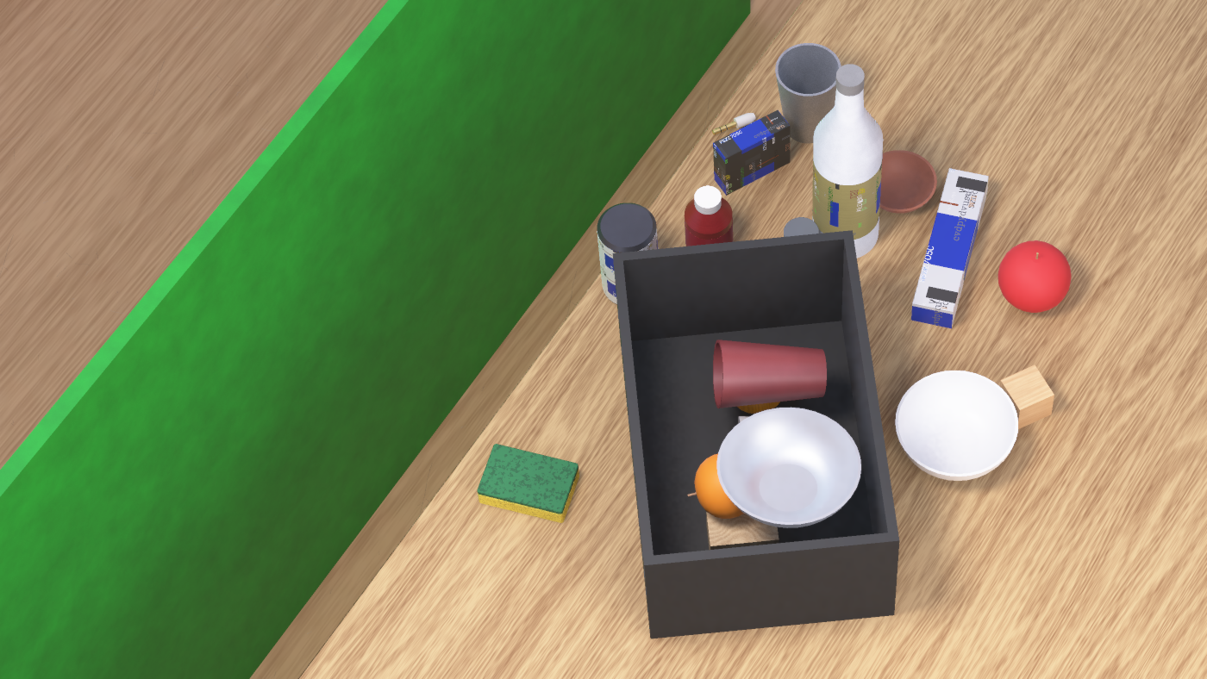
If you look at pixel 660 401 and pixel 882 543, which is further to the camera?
pixel 660 401

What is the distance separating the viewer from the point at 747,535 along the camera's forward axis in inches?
126.77

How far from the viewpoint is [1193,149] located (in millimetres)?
3515

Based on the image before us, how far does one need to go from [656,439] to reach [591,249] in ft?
3.066

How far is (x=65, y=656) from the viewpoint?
342.2 centimetres

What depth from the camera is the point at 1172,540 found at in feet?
10.669

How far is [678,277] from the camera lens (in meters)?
3.310

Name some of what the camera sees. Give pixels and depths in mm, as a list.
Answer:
- bowl [905,181]: 3507 mm
- block [1028,395]: 3305 mm

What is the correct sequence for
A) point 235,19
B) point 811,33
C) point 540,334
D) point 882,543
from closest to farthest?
point 882,543
point 811,33
point 540,334
point 235,19

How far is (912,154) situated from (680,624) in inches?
25.78

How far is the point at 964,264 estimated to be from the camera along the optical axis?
11.169ft

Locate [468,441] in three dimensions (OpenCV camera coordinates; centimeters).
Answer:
(-18.2, 13.8, 409.5)

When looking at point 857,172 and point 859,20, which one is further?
point 859,20

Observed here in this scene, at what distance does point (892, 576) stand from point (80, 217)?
1.626m

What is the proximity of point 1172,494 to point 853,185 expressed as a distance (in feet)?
1.578

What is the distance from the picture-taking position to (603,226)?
335.4 centimetres

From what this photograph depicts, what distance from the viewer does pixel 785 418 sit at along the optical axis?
10.489ft

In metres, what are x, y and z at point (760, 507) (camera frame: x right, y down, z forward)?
(0.164, 0.175, 3.164)
